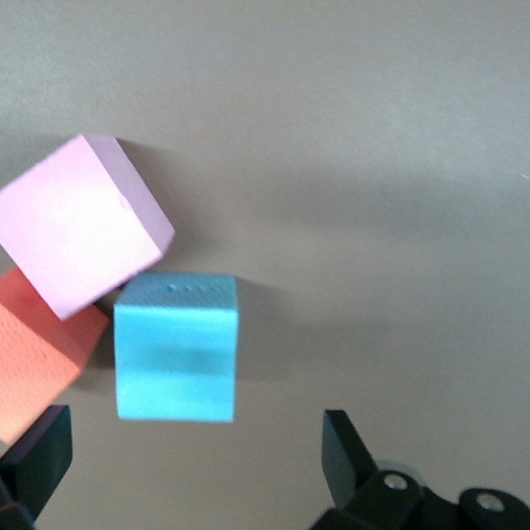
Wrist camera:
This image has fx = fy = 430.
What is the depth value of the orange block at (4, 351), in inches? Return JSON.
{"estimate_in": 8.1}

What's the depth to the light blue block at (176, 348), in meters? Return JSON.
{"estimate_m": 0.208}

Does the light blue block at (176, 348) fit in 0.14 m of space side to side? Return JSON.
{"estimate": true}

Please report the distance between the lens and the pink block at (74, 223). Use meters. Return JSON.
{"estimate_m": 0.190}

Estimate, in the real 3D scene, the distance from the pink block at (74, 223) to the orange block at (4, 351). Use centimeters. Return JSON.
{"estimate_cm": 7.3}

